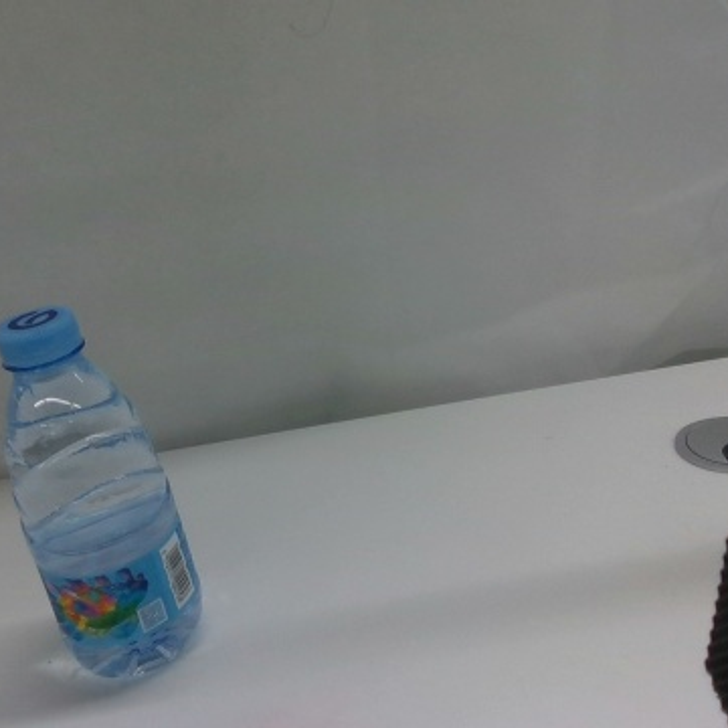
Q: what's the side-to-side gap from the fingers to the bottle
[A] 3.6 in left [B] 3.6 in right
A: [A]
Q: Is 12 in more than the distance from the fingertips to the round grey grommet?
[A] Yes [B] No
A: [B]
